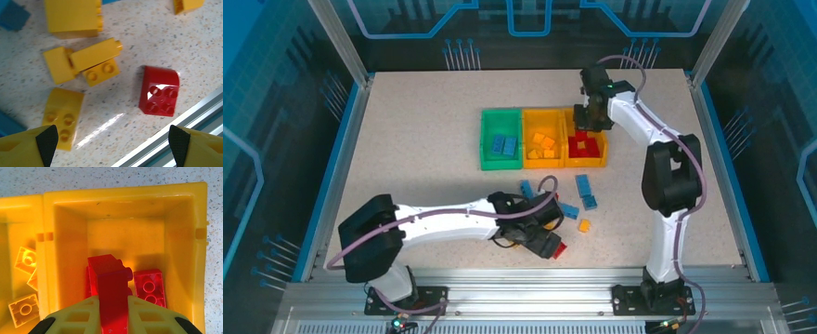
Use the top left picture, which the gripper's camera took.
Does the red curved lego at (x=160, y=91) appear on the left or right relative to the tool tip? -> Hmm, right.
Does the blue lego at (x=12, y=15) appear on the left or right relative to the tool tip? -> Hmm, left.
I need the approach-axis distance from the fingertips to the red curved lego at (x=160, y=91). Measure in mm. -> Approximately 47mm.
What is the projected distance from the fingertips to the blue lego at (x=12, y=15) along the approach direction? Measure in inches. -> About 2.2in along the axis.
